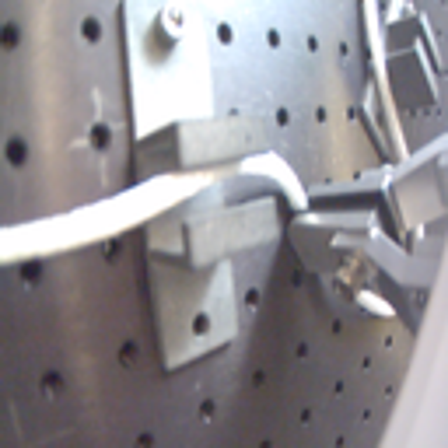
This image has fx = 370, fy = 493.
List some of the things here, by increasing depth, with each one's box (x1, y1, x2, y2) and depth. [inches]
gray metal bracket: [136, 116, 270, 178], 3.4 in
gray metal bracket: [147, 189, 280, 371], 4.6 in
gray metal bracket: [388, 38, 438, 108], 6.9 in
gray metal bracket: [388, 10, 444, 74], 7.1 in

